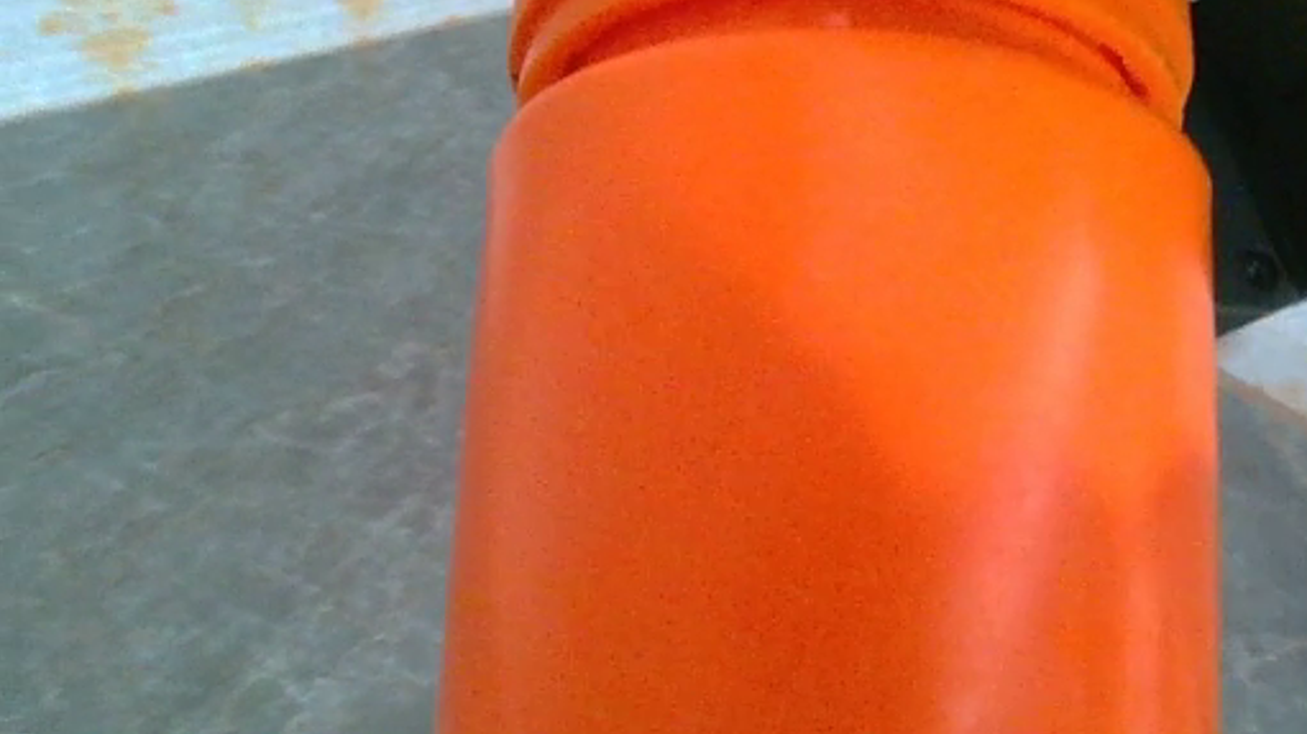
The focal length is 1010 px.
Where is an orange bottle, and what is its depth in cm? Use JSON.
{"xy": [814, 548], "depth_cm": 5.2}
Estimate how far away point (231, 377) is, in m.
0.374
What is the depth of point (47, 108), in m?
0.452
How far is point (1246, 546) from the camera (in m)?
0.493
